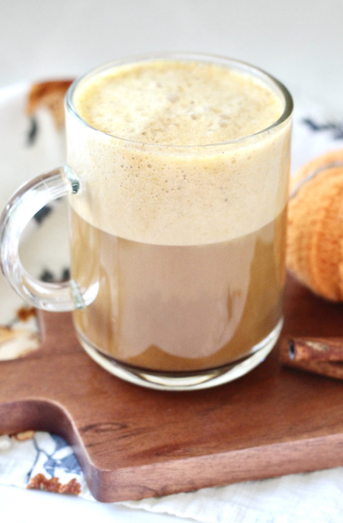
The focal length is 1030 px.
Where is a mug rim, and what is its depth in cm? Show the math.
Pixel: (185, 58)
Edge pixels: (66, 94), (292, 99)
Apparent size = √((292 - 66)² + (99 - 94)²) = 226 px
True size ≈ 8.0 cm
Depth = focal length · true size / apparent size = 1030 · 8.0 / 226 = 36.5 cm
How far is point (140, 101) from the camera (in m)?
0.350
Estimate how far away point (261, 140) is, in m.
0.326
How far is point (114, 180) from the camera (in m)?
0.328
